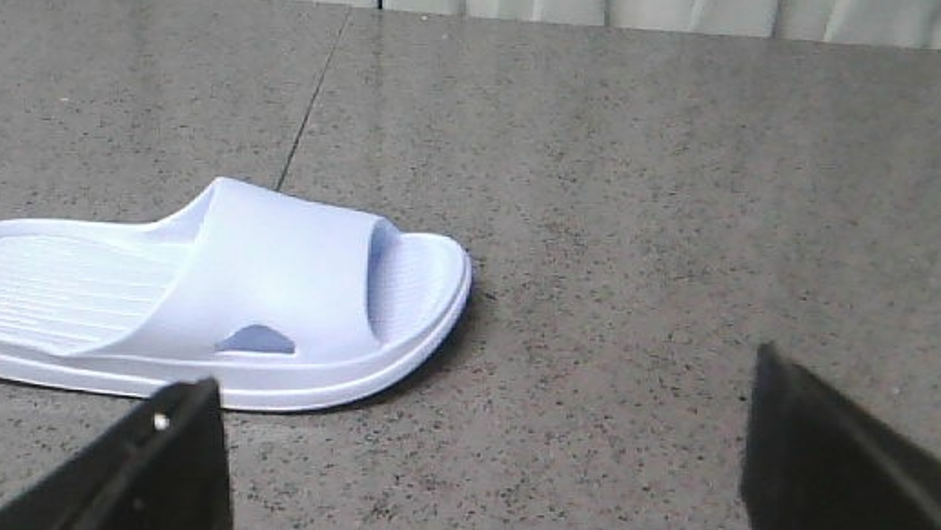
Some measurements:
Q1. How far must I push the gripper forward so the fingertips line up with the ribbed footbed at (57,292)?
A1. 25.6 centimetres.

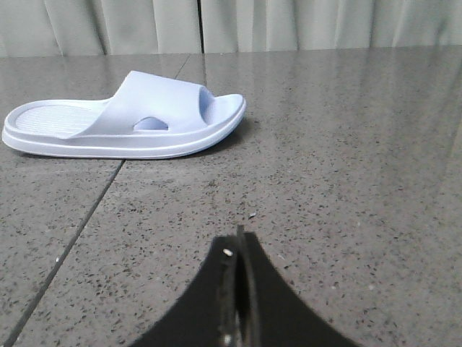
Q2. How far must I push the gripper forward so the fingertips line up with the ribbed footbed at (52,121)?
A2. 24.7 centimetres.

